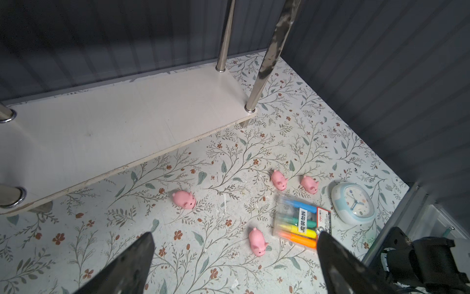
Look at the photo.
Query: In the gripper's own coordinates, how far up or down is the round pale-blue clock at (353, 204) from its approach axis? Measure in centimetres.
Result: In the tool frame, the vertical correction needed to align with the round pale-blue clock at (353, 204) is 21.8 centimetres down.
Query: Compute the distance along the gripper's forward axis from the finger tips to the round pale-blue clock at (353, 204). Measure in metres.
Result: Something like 0.244 metres.
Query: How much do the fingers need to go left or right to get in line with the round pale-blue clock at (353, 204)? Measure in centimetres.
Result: Roughly 30.0 centimetres right for the round pale-blue clock at (353, 204).
